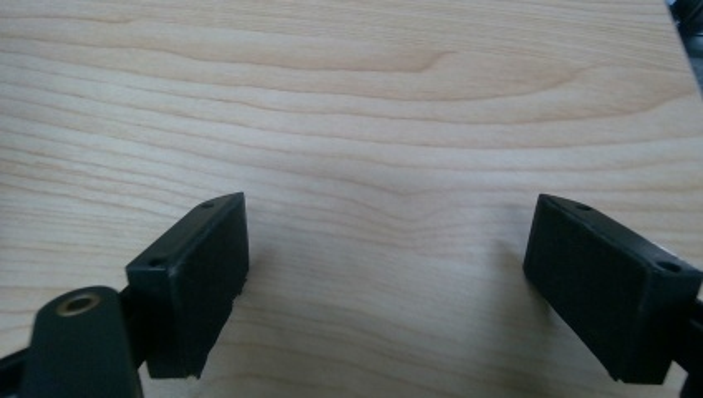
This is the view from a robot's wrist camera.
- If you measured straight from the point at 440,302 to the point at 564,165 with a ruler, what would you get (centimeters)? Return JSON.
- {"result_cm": 6.5}
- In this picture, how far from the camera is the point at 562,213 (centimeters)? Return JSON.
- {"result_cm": 7.9}
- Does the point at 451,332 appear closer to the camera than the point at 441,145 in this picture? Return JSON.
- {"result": true}
